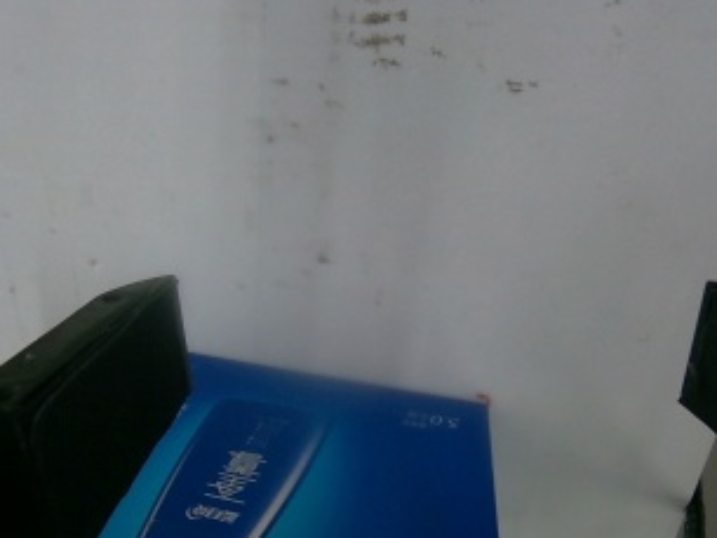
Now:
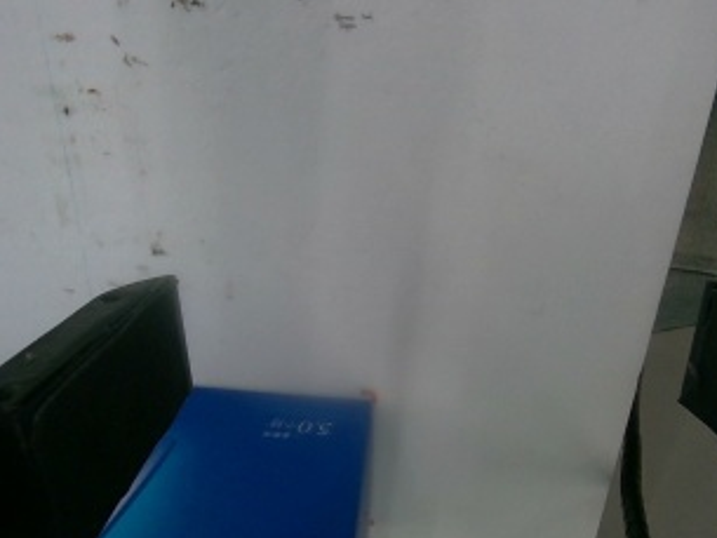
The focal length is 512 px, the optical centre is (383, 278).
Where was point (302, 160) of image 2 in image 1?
[459, 195]
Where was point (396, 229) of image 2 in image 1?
[530, 258]
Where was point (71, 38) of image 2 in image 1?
[286, 83]
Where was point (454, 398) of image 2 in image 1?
[559, 408]
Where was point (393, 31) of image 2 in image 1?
[553, 97]
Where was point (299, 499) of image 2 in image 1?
[445, 477]
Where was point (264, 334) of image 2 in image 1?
[401, 338]
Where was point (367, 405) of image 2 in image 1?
[483, 407]
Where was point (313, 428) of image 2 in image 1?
[444, 422]
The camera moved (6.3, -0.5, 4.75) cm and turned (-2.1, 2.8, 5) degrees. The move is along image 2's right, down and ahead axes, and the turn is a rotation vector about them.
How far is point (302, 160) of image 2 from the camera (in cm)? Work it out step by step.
Same point in image 1: (459, 195)
Lens distortion: small
Corrected for the turn = (459, 195) rotated by (2.1, -2.8, -5) degrees = (426, 171)
Shift in x = 426 - 302 = 124 px
Pixels from centre = 426 - 383 = 43 px
Depth = (focal length * move right - pixels from centre * move ahead) / shift = (512 * 6.3 - 43 * 4.75) / 124 = (3225.6 - 204.25) / 124 = 3021.35 / 124 = 24.4 cm
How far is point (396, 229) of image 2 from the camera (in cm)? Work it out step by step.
Same point in image 1: (530, 258)
Lens distortion: small
Corrected for the turn = (530, 258) rotated by (2.1, -2.8, -5) degrees = (501, 228)
Shift in x = 501 - 396 = 105 px
Pixels from centre = 501 - 383 = 118 px
Depth = (focal length * move right - pixels from centre * move ahead) / shift = (512 * 6.3 - 118 * 4.75) / 105 = (3225.6 - 560.5) / 105 = 2665.1 / 105 = 25.4 cm
